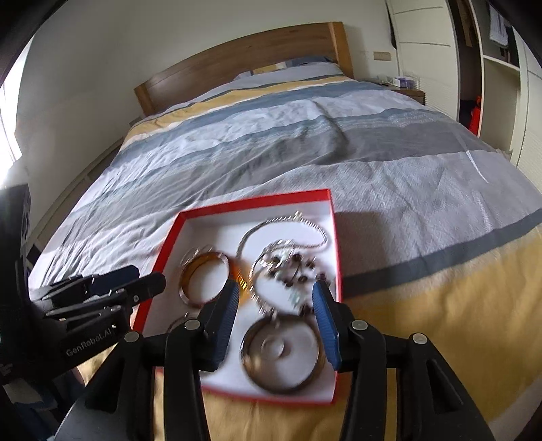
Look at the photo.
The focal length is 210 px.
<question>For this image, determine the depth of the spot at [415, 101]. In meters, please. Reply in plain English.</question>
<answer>The spot at [415, 101] is at a depth of 0.492 m.</answer>
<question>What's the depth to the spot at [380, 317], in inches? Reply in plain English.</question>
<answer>Measured from the camera, the spot at [380, 317] is 6.0 in away.</answer>
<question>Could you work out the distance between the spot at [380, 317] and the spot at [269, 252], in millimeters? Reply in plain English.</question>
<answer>A straight line from the spot at [380, 317] to the spot at [269, 252] would be 134 mm long.</answer>
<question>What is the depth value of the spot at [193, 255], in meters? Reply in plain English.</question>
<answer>The range from the camera to the spot at [193, 255] is 0.256 m.</answer>
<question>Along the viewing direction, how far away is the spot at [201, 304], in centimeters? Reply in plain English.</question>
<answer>In camera coordinates, the spot at [201, 304] has a depth of 20.4 cm.</answer>
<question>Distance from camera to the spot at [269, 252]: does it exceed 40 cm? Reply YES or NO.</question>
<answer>NO</answer>
